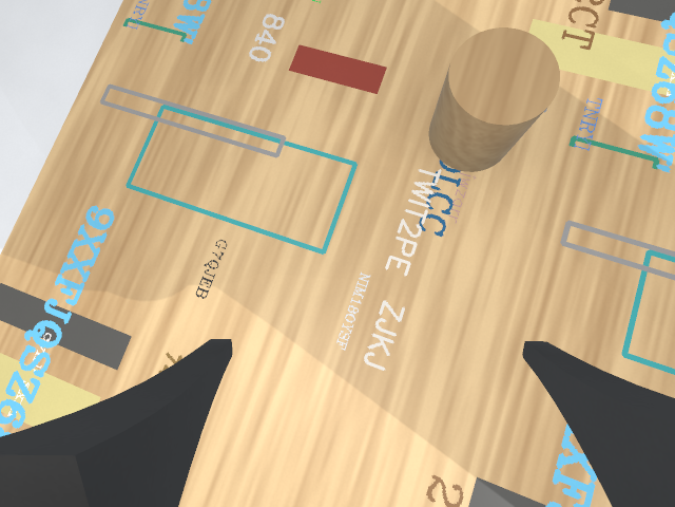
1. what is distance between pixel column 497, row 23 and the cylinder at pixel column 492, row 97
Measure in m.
0.063 metres
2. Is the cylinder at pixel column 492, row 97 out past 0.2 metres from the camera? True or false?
False
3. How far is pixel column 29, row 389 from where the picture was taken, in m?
0.128 metres
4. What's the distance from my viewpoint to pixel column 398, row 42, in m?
0.137 metres
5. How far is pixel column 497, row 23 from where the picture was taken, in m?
0.135 metres
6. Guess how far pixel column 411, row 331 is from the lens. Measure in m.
0.119 metres
